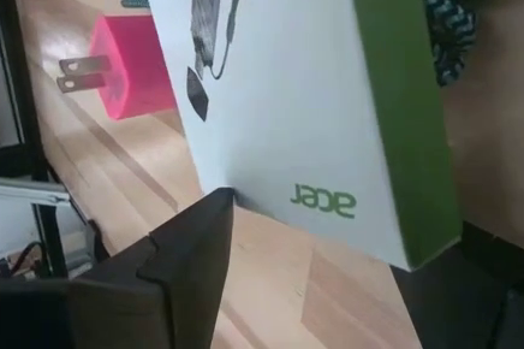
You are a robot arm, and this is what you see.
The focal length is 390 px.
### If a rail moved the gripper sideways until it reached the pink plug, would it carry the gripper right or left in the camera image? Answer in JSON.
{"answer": "left"}

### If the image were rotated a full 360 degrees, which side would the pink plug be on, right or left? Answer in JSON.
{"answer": "left"}

